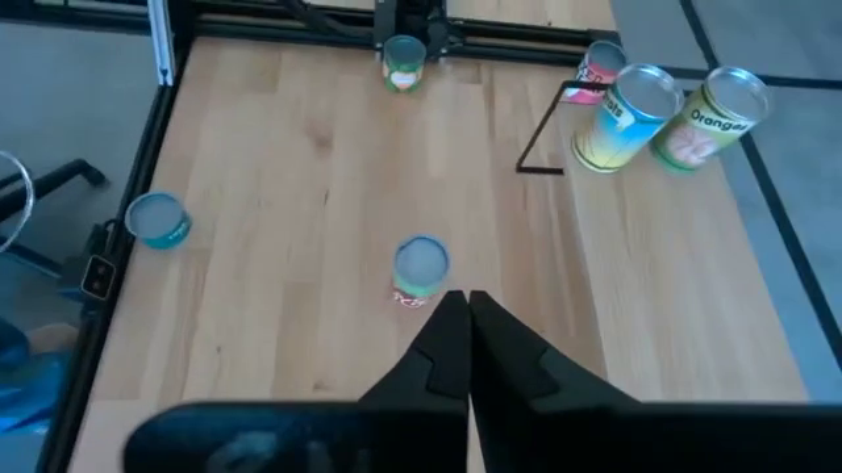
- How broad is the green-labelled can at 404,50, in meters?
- 0.062 m.
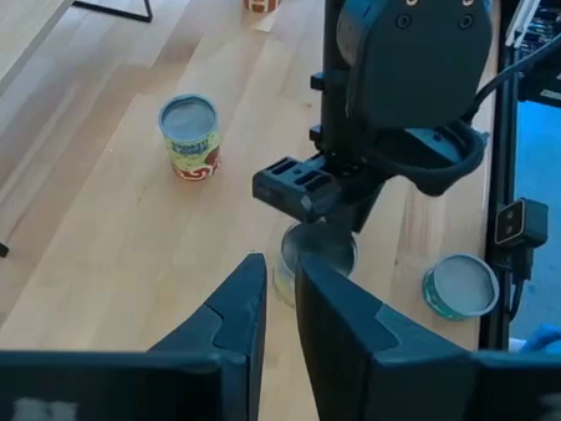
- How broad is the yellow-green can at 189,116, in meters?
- 0.058 m.
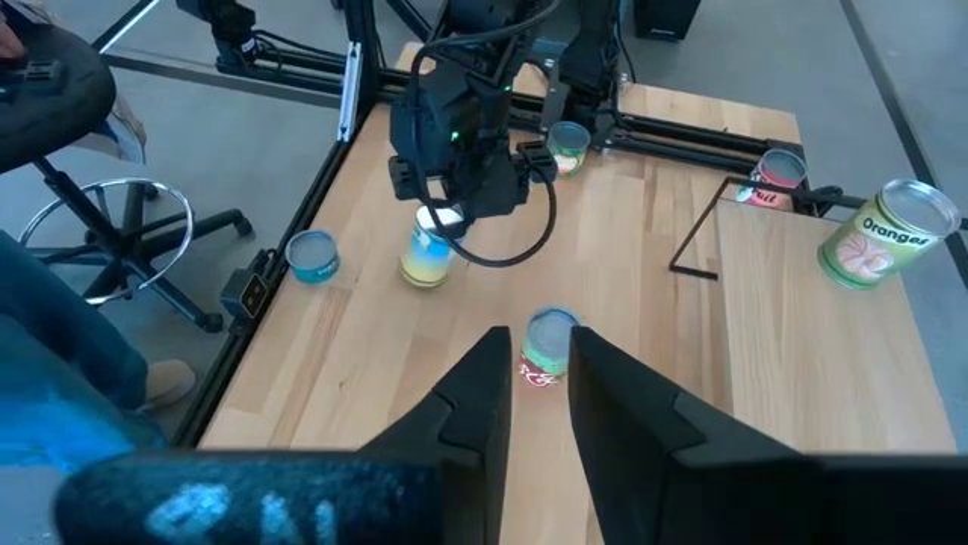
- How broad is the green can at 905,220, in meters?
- 0.069 m.
